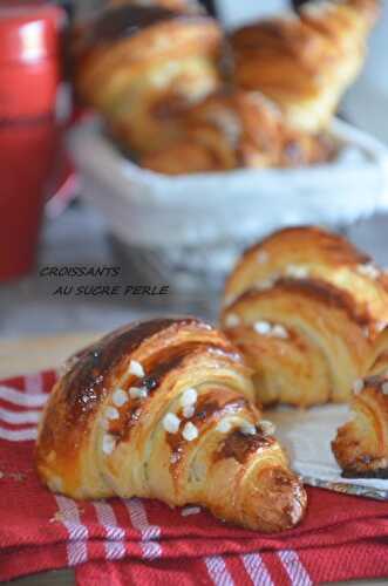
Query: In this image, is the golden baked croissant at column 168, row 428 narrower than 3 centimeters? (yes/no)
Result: No.
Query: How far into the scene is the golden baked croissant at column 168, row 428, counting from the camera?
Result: That's 64.2 centimeters.
